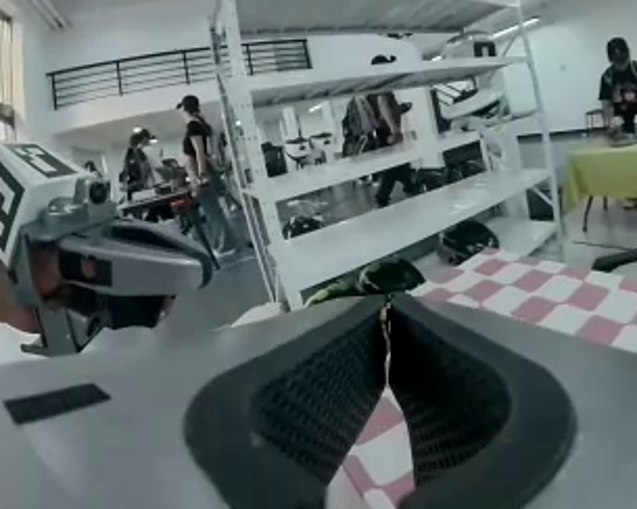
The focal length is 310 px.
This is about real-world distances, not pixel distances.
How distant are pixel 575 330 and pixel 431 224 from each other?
1144 millimetres

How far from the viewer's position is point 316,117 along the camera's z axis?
23.576 ft

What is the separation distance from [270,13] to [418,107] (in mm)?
3571

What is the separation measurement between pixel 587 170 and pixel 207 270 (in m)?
2.56

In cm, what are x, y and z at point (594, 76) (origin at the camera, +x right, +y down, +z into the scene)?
(425.5, -248.0, 314.1)

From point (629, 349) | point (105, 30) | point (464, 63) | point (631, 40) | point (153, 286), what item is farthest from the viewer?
point (105, 30)

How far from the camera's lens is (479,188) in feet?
6.28

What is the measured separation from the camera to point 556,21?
313.0 centimetres

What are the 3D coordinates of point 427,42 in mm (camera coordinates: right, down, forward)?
(1790, -3563, 4314)

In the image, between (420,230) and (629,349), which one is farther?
(420,230)

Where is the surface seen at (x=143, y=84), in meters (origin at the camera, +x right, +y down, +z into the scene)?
(-3.782, -3.158, 5.641)

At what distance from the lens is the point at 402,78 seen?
152.4 centimetres

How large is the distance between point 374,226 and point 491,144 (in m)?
0.81

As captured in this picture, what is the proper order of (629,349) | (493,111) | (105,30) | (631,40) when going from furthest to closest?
(105,30)
(631,40)
(493,111)
(629,349)

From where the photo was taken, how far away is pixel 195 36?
18.391 feet

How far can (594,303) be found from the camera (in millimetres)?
471

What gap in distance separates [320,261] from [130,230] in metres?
1.23

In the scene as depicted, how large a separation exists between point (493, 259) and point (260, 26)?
1.60m

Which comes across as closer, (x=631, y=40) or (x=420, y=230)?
(x=420, y=230)

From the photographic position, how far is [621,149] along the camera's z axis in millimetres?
1486

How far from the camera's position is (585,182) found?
5.830 ft

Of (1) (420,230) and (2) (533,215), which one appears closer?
(1) (420,230)

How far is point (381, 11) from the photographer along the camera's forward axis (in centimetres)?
139.0
